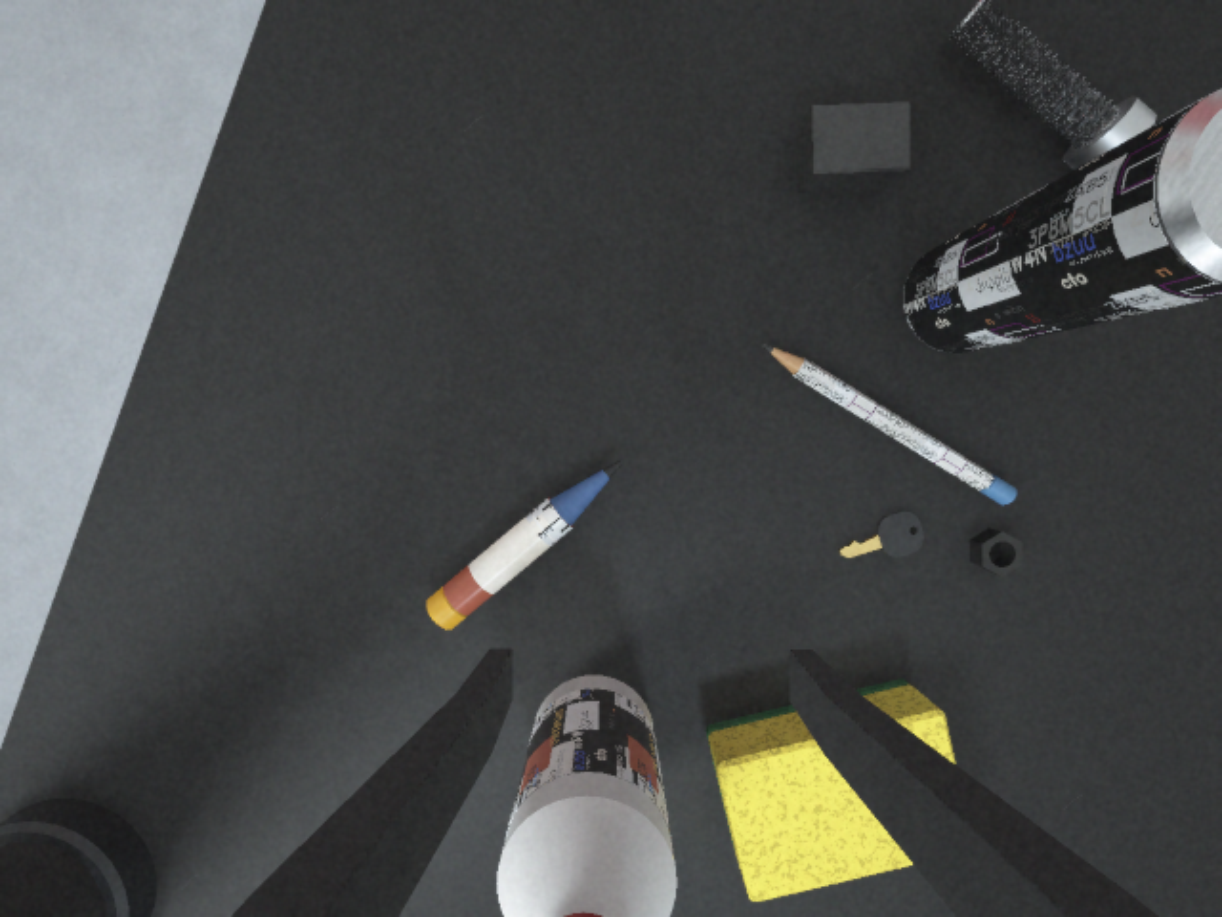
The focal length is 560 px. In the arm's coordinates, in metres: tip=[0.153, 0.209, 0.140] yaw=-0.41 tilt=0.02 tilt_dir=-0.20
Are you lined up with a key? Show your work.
Key: at (890, 537)
Spot straight below the gripper: (632, 570)
Error right in the picture ≈ 0.128 m
Error up in the picture ≈ 0.017 m
Picture right, in the arm's axes = (cos(yaw), sin(yaw)) = (cos(-0.41), sin(-0.41)) = (0.917, -0.399)
Picture up, in the arm's axes = (-sin(yaw), cos(yaw)) = (0.399, 0.917)
Move = error right * picture right + error up * picture up = 0.128 * (0.917, -0.399) + 0.017 * (0.399, 0.917) = (0.124, -0.035) m
Goal = tip + move = (0.153, 0.209) + (0.124, -0.035) = (0.277, 0.174) m
Length of the move = sqrt(0.124^2 + (-0.035)^2) = 0.129 m
Lined up (within 0.02 m)? 0.129 >= 0.02, so no
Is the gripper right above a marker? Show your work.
Marker: at (514, 551)
Spot straight below the gripper: (632, 570)
Error right in the picture ≈ -0.056 m
Error up in the picture ≈ 0.014 m
Picture right, in the arm's axes = (cos(yaw), sin(yaw)) = (cos(-0.41), sin(-0.41)) = (0.917, -0.399)
Picture up, in the arm's axes = (-sin(yaw), cos(yaw)) = (0.399, 0.917)
Move = error right * picture right + error up * picture up = -0.056 * (0.917, -0.399) + 0.014 * (0.399, 0.917) = (-0.046, 0.035) m
Goal = tip + move = (0.153, 0.209) + (-0.046, 0.035) = (0.107, 0.244) m
Length of the move = sqrt((-0.046)^2 + 0.035^2) = 0.058 m
Lined up (within 0.02 m)? 0.058 >= 0.02, so no
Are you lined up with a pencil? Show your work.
Pencil: at (896, 426)
Spot straight below the gripper: (632, 570)
Error right in the picture ≈ 0.126 m
Error up in the picture ≈ 0.072 m
Picture right, in the arm's axes = (cos(yaw), sin(yaw)) = (cos(-0.41), sin(-0.41)) = (0.917, -0.399)
Picture up, in the arm's axes = (-sin(yaw), cos(yaw)) = (0.399, 0.917)
Move = error right * picture right + error up * picture up = 0.126 * (0.917, -0.399) + 0.072 * (0.399, 0.917) = (0.144, 0.016) m
Goal = tip + move = (0.153, 0.209) + (0.144, 0.016) = (0.297, 0.225) m
Length of the move = sqrt(0.144^2 + 0.016^2) = 0.145 m
Lined up (within 0.02 m)? 0.145 >= 0.02, so no
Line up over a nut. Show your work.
Nut: at (1007, 553)
Spot straight below the gripper: (632, 570)
Error right in the picture ≈ 0.185 m
Error up in the picture ≈ 0.011 m
Picture right, in the arm's axes = (cos(yaw), sin(yaw)) = (cos(-0.41), sin(-0.41)) = (0.917, -0.399)
Picture up, in the arm's axes = (-sin(yaw), cos(yaw)) = (0.399, 0.917)
Move = error right * picture right + error up * picture up = 0.185 * (0.917, -0.399) + 0.011 * (0.399, 0.917) = (0.174, -0.064) m
Goal = tip + move = (0.153, 0.209) + (0.174, -0.064) = (0.327, 0.145) m
Length of the move = sqrt(0.174^2 + (-0.064)^2) = 0.185 m
Lined up to begin with (within 0.02 m)? 0.185 >= 0.02, so no
